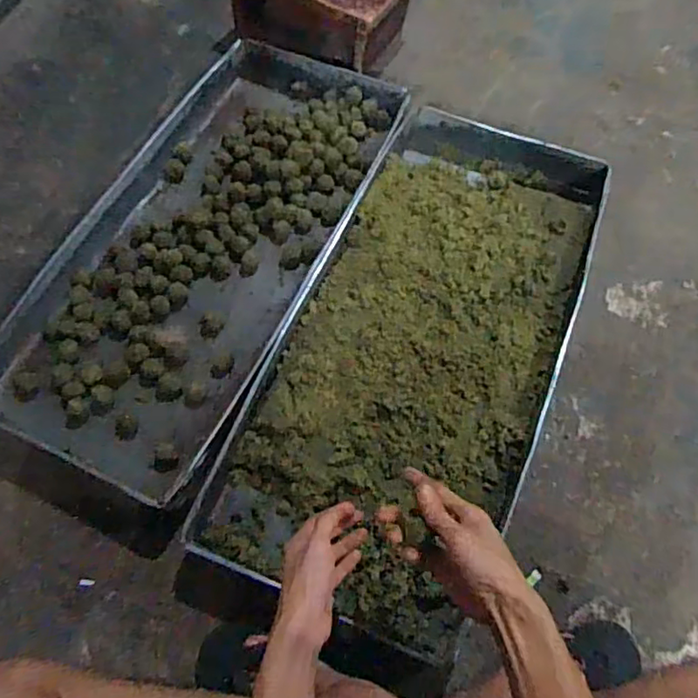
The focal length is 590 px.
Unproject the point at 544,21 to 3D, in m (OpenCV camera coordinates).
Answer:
(0.408, -0.682, 1.225)

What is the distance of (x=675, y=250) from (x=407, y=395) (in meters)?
0.534

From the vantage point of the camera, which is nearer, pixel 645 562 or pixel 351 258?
pixel 645 562

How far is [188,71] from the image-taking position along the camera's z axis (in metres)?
1.185

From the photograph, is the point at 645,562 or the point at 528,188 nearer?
the point at 645,562

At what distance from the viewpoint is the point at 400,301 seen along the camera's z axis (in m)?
0.893

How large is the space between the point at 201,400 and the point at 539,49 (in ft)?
3.114

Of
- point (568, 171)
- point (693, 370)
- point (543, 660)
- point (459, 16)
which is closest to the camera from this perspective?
point (543, 660)

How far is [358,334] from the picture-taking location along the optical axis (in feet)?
2.825

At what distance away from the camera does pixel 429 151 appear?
3.444 feet

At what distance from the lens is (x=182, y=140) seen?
1.036 metres

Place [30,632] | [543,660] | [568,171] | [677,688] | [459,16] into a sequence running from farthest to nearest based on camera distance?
[459,16], [568,171], [30,632], [677,688], [543,660]

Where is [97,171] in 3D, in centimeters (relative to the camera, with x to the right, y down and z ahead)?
(-44.4, -31.3, 103.8)

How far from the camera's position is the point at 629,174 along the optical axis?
1034 millimetres

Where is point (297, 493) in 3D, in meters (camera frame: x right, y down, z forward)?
(-0.066, 0.188, 0.765)

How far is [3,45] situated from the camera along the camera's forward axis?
1.142 meters

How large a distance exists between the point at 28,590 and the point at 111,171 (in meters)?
0.688

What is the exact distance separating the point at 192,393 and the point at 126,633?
0.316 m

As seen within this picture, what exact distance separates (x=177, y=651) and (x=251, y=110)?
89.3cm

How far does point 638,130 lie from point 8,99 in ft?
3.810

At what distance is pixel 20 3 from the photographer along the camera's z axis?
1188 millimetres

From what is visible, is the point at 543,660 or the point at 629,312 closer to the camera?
the point at 543,660

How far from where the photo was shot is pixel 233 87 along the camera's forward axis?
42.66 inches
